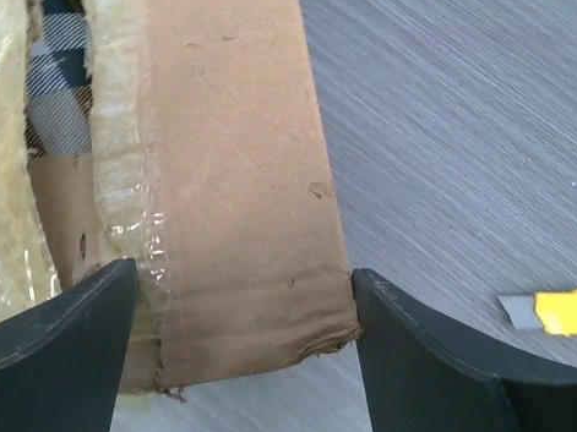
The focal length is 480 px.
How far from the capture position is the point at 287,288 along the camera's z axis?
0.14 metres

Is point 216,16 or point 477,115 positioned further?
point 477,115

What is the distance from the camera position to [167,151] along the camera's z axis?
0.15 metres

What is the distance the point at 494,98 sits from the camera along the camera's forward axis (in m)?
0.31

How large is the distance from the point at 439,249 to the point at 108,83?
0.665 feet

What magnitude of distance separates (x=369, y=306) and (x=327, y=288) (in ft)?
0.06

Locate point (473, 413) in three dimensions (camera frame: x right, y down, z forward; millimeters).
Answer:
(27, 28, 71)

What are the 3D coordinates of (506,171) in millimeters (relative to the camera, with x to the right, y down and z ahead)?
(132, -27, 301)

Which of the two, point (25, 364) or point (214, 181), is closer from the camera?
point (25, 364)

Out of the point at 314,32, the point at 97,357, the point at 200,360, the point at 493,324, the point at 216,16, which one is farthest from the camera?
the point at 314,32

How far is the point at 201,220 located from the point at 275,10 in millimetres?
80

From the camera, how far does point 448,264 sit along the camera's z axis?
281mm

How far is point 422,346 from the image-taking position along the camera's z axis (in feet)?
0.30

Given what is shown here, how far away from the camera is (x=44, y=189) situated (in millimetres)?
154

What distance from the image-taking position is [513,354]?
84 mm

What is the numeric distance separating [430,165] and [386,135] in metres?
0.03

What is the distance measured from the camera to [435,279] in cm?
27.8

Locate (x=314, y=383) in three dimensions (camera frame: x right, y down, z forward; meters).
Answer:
(0.013, 0.089, 0.255)

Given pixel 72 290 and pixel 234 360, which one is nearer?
pixel 72 290

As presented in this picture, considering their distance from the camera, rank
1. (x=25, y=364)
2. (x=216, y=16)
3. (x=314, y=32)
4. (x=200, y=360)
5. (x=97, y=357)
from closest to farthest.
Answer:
(x=25, y=364), (x=97, y=357), (x=200, y=360), (x=216, y=16), (x=314, y=32)

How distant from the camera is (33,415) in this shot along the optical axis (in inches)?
3.05

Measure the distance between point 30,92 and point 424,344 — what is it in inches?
5.95

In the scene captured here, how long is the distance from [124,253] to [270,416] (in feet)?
0.47
